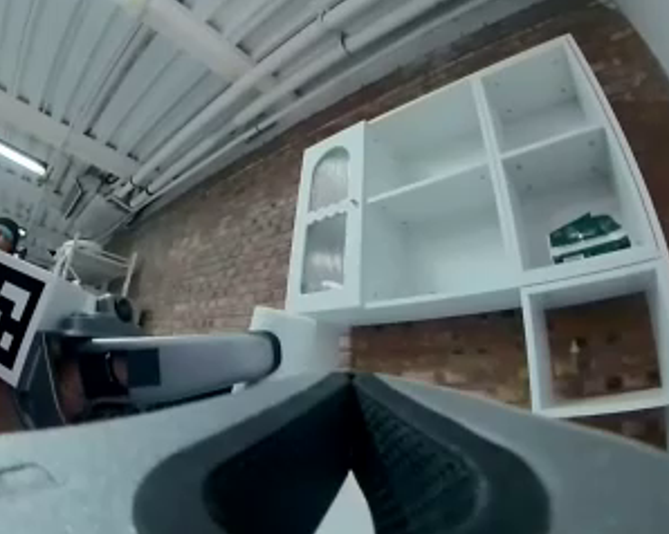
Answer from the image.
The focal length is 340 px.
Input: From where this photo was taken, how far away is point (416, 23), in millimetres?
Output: The depth is 1359 millimetres.
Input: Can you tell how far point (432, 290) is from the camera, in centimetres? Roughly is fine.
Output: Roughly 109 centimetres from the viewpoint.
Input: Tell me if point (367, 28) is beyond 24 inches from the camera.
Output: yes
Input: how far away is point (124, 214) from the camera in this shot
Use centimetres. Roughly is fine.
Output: Maybe 379 centimetres.
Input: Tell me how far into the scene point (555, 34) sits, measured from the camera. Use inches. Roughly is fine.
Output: Point (555, 34) sits about 41 inches away.
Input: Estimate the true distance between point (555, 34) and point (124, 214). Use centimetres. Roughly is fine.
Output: It's about 448 centimetres.
